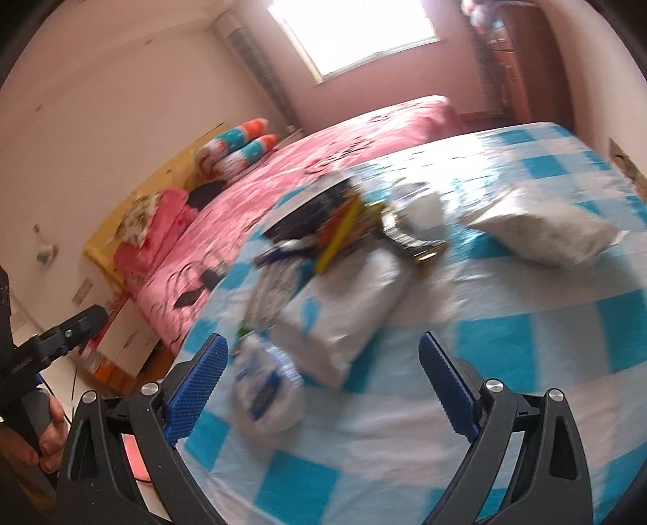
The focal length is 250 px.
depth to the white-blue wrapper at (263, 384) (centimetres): 17.2
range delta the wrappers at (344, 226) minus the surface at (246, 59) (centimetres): -186.7
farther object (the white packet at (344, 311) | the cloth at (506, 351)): white packet
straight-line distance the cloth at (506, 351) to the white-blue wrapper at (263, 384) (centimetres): 17.3
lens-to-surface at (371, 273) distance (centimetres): 20.5
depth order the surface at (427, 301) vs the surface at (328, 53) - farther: surface at (328, 53)
